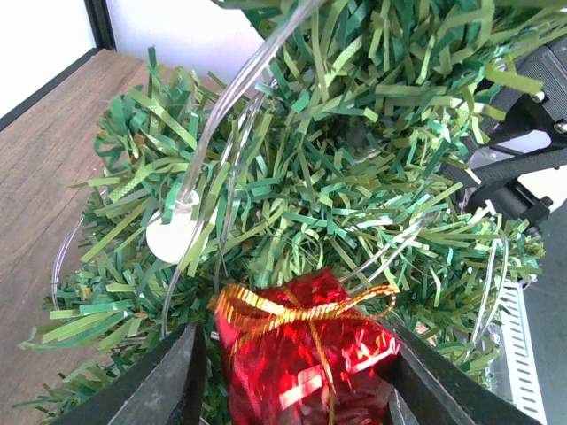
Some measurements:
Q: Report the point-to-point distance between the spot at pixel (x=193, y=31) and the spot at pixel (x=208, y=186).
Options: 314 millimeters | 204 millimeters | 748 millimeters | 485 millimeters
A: 748 millimeters
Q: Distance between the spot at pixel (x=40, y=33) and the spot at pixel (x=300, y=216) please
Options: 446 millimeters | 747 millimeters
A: 747 millimeters
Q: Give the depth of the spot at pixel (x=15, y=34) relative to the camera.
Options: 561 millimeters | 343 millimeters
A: 561 millimeters
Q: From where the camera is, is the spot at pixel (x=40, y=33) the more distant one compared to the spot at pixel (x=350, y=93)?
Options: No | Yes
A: Yes
